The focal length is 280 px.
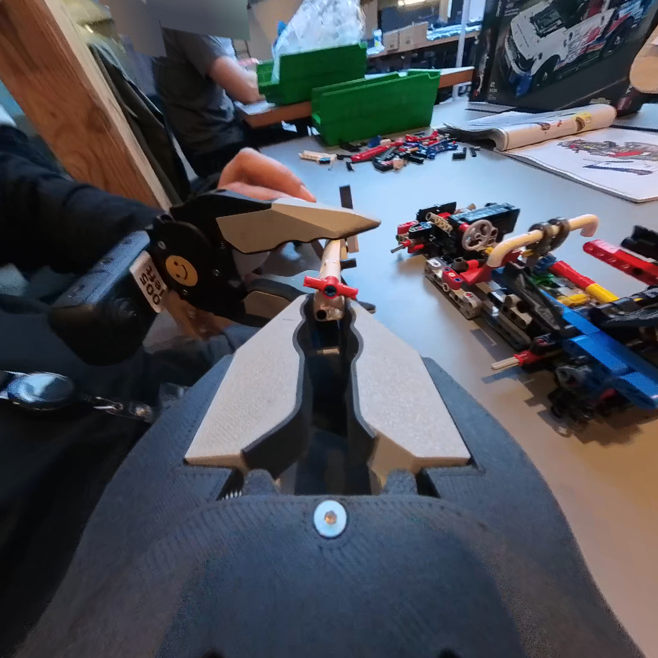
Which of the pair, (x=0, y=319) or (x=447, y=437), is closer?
(x=447, y=437)

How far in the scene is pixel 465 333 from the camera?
0.680 feet

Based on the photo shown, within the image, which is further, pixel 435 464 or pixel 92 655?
pixel 435 464

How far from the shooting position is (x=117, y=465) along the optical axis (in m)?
0.180

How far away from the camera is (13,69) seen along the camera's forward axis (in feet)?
2.113

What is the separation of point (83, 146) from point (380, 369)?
109.2 cm

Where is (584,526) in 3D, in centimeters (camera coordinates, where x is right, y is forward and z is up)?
(11.2, 12.1, -8.6)

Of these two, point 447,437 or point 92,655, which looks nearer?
point 92,655

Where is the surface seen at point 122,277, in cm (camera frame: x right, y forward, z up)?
(-12.5, 16.7, 3.1)

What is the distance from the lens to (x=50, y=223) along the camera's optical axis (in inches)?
10.94

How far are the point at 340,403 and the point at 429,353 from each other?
7.4 centimetres

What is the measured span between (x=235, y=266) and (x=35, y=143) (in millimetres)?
1672

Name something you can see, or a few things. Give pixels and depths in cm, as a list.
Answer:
- open booklet (587, 156): 39.9 cm
- wooden post (71, 107): 70.8 cm
- grey table (409, 320): 22.5 cm
- person (203, 89): 112.0 cm

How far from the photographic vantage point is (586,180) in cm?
35.0

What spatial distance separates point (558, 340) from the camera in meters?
0.146

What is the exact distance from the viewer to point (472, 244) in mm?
218

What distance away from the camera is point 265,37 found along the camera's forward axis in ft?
15.495

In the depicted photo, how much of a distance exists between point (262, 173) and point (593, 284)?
218 mm
